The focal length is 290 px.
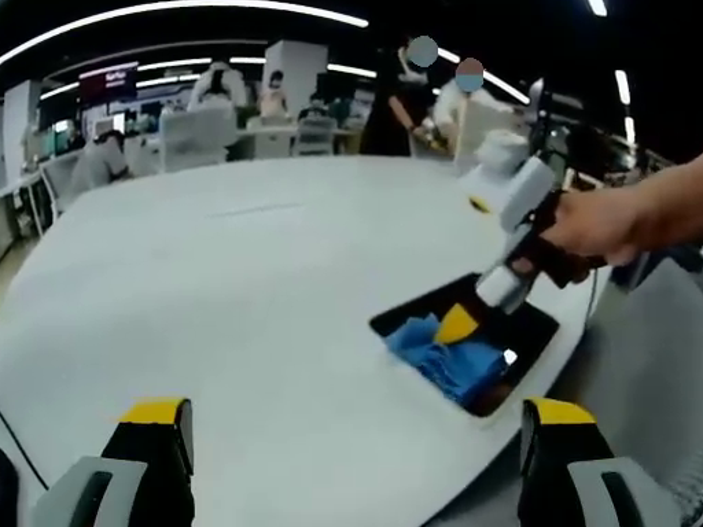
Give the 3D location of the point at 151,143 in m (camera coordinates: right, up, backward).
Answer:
(-1.649, 1.015, -1.858)

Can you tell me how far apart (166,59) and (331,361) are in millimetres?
5679

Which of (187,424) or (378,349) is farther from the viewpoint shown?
(378,349)

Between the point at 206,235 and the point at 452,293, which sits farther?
the point at 206,235

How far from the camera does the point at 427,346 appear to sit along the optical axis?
25.6 cm

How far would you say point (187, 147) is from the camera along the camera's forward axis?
1644mm

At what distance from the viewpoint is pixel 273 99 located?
3907 millimetres

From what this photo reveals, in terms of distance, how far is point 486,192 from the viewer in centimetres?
22.5

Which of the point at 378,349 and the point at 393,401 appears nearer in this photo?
the point at 393,401

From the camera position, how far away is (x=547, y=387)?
0.761 ft

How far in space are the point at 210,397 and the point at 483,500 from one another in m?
0.227

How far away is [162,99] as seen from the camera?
3.632m

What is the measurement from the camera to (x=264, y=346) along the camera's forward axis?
0.263 meters

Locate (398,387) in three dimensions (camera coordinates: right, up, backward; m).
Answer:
(0.041, -0.107, -0.235)

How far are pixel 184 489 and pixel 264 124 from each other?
148.13 inches

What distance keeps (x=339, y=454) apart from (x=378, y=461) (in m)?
0.028

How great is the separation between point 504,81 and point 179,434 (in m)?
6.084

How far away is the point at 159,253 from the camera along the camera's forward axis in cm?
40.0

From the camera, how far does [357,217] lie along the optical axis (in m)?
0.601

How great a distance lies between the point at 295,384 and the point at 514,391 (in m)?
0.204

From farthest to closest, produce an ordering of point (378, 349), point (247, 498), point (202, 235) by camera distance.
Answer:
point (202, 235)
point (378, 349)
point (247, 498)

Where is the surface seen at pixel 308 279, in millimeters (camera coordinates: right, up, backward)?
(-56, -20, -375)

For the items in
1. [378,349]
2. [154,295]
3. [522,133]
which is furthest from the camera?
[522,133]
